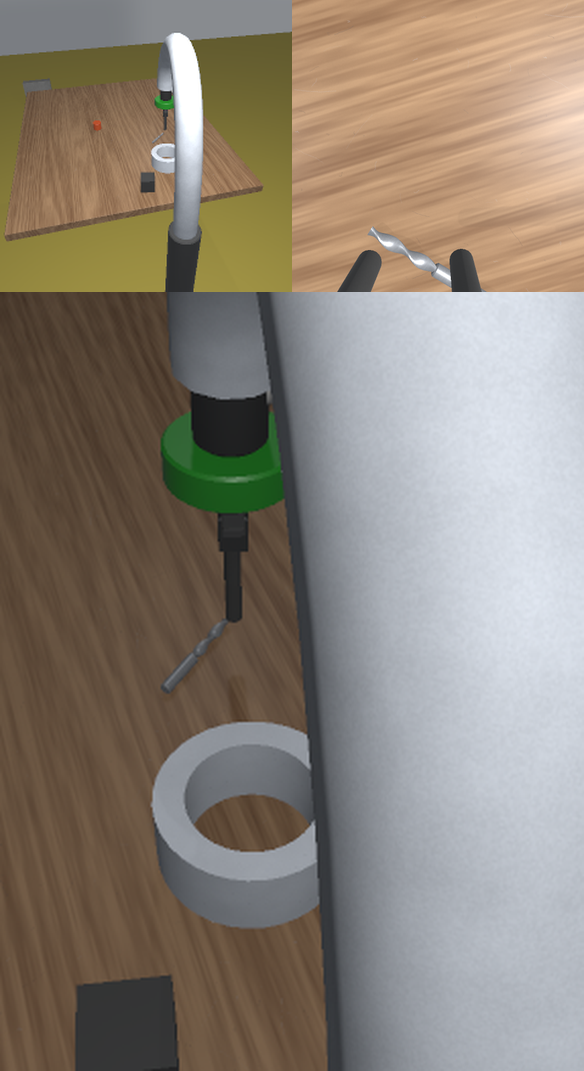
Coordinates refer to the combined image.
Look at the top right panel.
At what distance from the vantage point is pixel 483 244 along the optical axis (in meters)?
0.173

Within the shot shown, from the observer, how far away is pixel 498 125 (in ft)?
0.550

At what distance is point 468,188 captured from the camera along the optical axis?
0.558 ft

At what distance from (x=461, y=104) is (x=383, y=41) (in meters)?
0.057

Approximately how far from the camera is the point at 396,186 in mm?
170

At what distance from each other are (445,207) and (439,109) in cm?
5.8

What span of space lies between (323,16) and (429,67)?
6.7 centimetres

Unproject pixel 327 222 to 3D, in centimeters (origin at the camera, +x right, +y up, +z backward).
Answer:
(-6.6, -4.5, -17.1)

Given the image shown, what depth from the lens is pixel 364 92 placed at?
0.545 ft

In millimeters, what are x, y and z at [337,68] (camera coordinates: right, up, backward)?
(-58, 44, -165)

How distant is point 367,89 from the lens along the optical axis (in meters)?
0.166

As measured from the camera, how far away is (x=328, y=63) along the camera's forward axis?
165 millimetres

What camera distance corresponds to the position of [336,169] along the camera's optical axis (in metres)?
0.169

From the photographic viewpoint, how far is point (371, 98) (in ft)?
0.545

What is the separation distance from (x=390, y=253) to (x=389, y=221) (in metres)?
0.020

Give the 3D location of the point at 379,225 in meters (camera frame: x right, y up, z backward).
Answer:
(-0.035, -0.048, -0.171)
